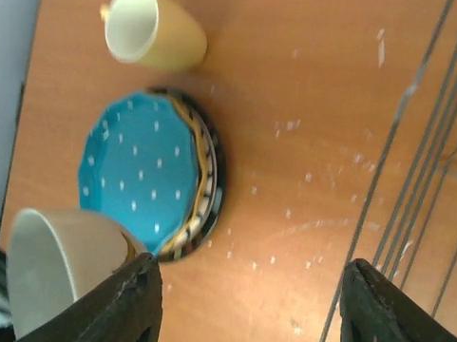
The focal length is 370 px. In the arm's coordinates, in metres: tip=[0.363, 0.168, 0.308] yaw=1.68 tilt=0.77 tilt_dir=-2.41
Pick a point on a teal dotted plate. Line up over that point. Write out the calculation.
Teal dotted plate: pixel (140, 174)
Where the gripper would land: (409, 208)
Gap right in the image ≈ -0.292 m
Gap up in the image ≈ 0.036 m
Image right, in the arm's axes = (cos(yaw), sin(yaw)) = (cos(1.68), sin(1.68)) = (-0.109, 0.994)
Image up, in the arm's axes = (-sin(yaw), cos(yaw)) = (-0.994, -0.109)
Move = gap right × image right + gap up × image up = -0.292 × (-0.109, 0.994) + 0.036 × (-0.994, -0.109) = (-0.004, -0.294) m
New position = tip + move = (0.363, 0.168) + (-0.004, -0.294) = (0.359, -0.126) m
Length of the move = √((-0.004)² + (-0.294)²) = 0.294 m
Lined up to begin with (within 0.02 m)? 0.294 ≥ 0.02, so no
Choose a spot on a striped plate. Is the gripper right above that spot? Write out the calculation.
Striped plate: pixel (216, 192)
Where the gripper would land: (409, 208)
Gap right in the image ≈ -0.199 m
Gap up in the image ≈ 0.015 m
Image right, in the arm's axes = (cos(yaw), sin(yaw)) = (cos(1.68), sin(1.68)) = (-0.109, 0.994)
Image up, in the arm's axes = (-sin(yaw), cos(yaw)) = (-0.994, -0.109)
Move = gap right × image right + gap up × image up = -0.199 × (-0.109, 0.994) + 0.015 × (-0.994, -0.109) = (0.007, -0.199) m
New position = tip + move = (0.363, 0.168) + (0.007, -0.199) = (0.370, -0.031) m
Length of the move = √(0.007² + (-0.199)²) = 0.199 m
Lined up (within 0.02 m)? 0.199 ≥ 0.02, so no
